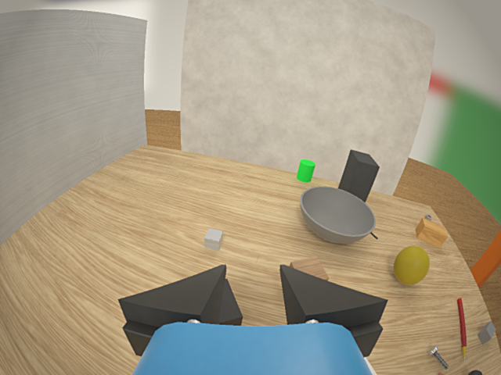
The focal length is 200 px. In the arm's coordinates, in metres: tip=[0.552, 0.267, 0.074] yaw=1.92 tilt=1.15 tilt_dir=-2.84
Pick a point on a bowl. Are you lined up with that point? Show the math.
Bowl: pixel (336, 215)
Spot straight below the gripper: (241, 324)
Gap right in the picture ≈ 0.158 m
Gap up in the picture ≈ 0.189 m
Picture right, in the arm's axes = (cos(yaw), sin(yaw)) = (cos(1.92), sin(1.92)) = (-0.342, 0.940)
Picture up, in the arm's axes = (-sin(yaw), cos(yaw)) = (-0.940, -0.342)
Move = gap right · picture right + gap up · picture up = 0.158 · (-0.342, 0.940) + 0.189 · (-0.940, -0.342) = (-0.232, 0.084) m
New position = tip + move = (0.552, 0.267) + (-0.232, 0.084) = (0.320, 0.351) m
Distance to move = √((-0.232)² + 0.084²) = 0.247 m
Lined up (within 0.02 m)? 0.247 ≥ 0.02, so no
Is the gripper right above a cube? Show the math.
Cube: pixel (214, 239)
Spot straight below the gripper: (241, 324)
Gap right in the picture ≈ -0.039 m
Gap up in the picture ≈ 0.099 m
Picture right, in the arm's axes = (cos(yaw), sin(yaw)) = (cos(1.92), sin(1.92)) = (-0.342, 0.940)
Picture up, in the arm's axes = (-sin(yaw), cos(yaw)) = (-0.940, -0.342)
Move = gap right · picture right + gap up · picture up = -0.039 · (-0.342, 0.940) + 0.099 · (-0.940, -0.342) = (-0.080, -0.071) m
New position = tip + move = (0.552, 0.267) + (-0.080, -0.071) = (0.472, 0.196) m
Distance to move = √((-0.080)² + (-0.071)²) = 0.107 m
Lined up (within 0.02 m)? 0.107 ≥ 0.02, so no
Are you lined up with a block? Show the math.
Block: pixel (430, 233)
Spot straight below the gripper: (241, 324)
Gap right in the picture ≈ 0.358 m
Gap up in the picture ≈ 0.121 m
Picture right, in the arm's axes = (cos(yaw), sin(yaw)) = (cos(1.92), sin(1.92)) = (-0.342, 0.940)
Picture up, in the arm's axes = (-sin(yaw), cos(yaw)) = (-0.940, -0.342)
Move = gap right · picture right + gap up · picture up = 0.358 · (-0.342, 0.940) + 0.121 · (-0.940, -0.342) = (-0.236, 0.295) m
New position = tip + move = (0.552, 0.267) + (-0.236, 0.295) = (0.316, 0.562) m
Distance to move = √((-0.236)² + 0.295²) = 0.378 m
Lined up (within 0.02 m)? 0.378 ≥ 0.02, so no
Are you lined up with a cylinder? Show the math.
Cylinder: pixel (305, 170)
Spot straight below the gripper: (241, 324)
Gap right in the picture ≈ 0.121 m
Gap up in the picture ≈ 0.310 m
Picture right, in the arm's axes = (cos(yaw), sin(yaw)) = (cos(1.92), sin(1.92)) = (-0.342, 0.940)
Picture up, in the arm's axes = (-sin(yaw), cos(yaw)) = (-0.940, -0.342)
Move = gap right · picture right + gap up · picture up = 0.121 · (-0.342, 0.940) + 0.310 · (-0.940, -0.342) = (-0.333, 0.008) m
New position = tip + move = (0.552, 0.267) + (-0.333, 0.008) = (0.219, 0.275) m
Distance to move = √((-0.333)² + 0.008²) = 0.333 m
Lined up (within 0.02 m)? 0.333 ≥ 0.02, so no
